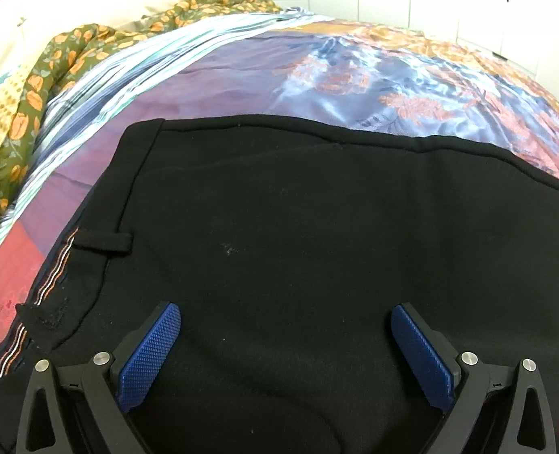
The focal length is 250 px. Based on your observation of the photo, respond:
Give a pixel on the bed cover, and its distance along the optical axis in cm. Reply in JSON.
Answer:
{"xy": [369, 84], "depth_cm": 21.9}

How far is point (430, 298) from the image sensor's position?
0.349ft

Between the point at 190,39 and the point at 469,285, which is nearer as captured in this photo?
the point at 469,285

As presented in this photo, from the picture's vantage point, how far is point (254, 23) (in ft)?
1.723

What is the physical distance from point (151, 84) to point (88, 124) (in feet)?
0.354

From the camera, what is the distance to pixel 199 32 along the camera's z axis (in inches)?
15.78

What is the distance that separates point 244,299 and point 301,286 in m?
0.028

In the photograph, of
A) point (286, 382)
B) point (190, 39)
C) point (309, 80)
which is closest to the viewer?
point (286, 382)

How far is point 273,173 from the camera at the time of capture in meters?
0.134

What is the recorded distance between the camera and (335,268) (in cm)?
11.8

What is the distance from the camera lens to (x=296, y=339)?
0.103 metres

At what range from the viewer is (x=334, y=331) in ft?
0.343

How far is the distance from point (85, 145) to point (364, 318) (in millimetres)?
301

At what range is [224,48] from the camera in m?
0.371

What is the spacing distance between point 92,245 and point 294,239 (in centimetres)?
12.7

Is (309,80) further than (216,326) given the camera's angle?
Yes

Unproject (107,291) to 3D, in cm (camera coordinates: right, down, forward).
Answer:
(-10.2, 3.8, 11.7)

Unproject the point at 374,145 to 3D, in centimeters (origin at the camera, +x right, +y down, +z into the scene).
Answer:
(6.1, -5.3, 14.6)
